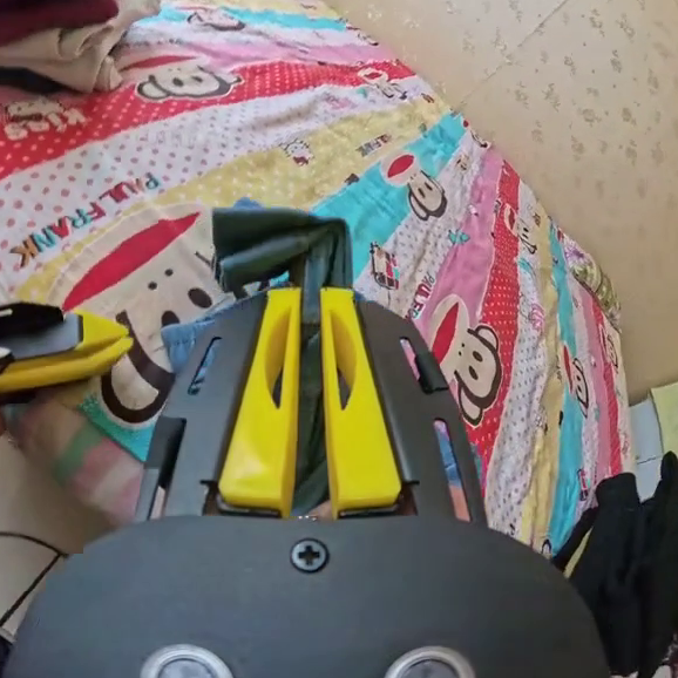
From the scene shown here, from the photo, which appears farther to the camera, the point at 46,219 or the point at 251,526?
the point at 46,219

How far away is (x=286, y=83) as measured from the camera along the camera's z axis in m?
0.576

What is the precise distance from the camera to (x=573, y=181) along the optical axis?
127.4cm

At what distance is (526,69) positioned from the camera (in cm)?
102.9

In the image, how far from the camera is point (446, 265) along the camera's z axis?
64.4cm

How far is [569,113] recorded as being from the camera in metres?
1.071

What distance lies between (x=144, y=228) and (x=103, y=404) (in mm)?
186

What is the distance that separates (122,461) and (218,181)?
35.3cm

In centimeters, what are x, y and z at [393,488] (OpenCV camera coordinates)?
(1.2, 3.1, 6.5)

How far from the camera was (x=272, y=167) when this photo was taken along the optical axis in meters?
0.453

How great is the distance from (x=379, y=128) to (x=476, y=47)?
3.350 ft

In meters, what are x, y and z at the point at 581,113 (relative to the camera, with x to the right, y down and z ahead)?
(1.144, -0.979, 1.043)

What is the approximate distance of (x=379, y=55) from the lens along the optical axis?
1088 mm

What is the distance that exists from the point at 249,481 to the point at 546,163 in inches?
71.64

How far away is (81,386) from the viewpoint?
222 mm

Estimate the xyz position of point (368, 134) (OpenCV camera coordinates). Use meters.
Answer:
(0.076, -0.463, 0.660)

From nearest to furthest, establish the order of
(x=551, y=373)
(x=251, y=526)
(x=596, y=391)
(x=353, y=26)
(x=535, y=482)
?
(x=251, y=526) < (x=535, y=482) < (x=551, y=373) < (x=596, y=391) < (x=353, y=26)

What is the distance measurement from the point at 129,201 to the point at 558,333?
3.570 ft

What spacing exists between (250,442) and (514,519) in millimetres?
579

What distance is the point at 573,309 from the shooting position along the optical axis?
1.070 m

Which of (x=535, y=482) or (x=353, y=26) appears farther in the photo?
(x=353, y=26)

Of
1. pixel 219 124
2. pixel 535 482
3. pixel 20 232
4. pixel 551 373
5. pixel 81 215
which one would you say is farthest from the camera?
pixel 551 373

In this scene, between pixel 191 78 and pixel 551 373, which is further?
pixel 551 373
